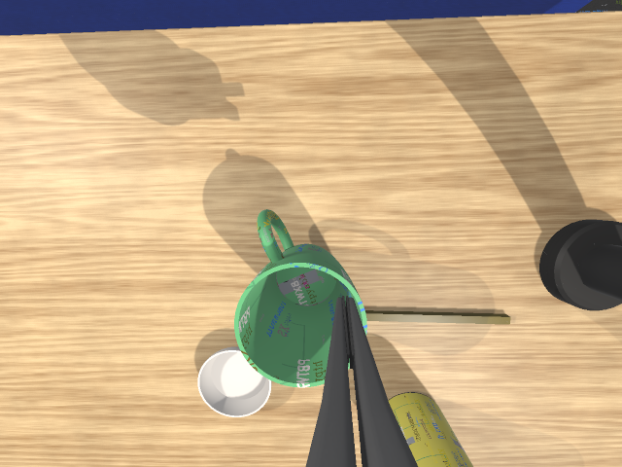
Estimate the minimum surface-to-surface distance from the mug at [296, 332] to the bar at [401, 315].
about 1.3 centimetres
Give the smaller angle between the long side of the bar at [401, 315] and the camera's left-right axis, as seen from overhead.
about 1 degree
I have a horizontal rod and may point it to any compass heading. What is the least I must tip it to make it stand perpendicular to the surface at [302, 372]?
about 1 degree
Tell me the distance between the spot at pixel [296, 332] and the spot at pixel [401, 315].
about 11.5 centimetres
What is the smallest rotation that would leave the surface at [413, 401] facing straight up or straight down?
about 90 degrees
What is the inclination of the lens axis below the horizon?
about 82 degrees
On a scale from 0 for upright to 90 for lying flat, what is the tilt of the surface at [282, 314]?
about 6 degrees
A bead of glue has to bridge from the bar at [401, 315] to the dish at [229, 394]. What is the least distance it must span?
about 8.8 centimetres
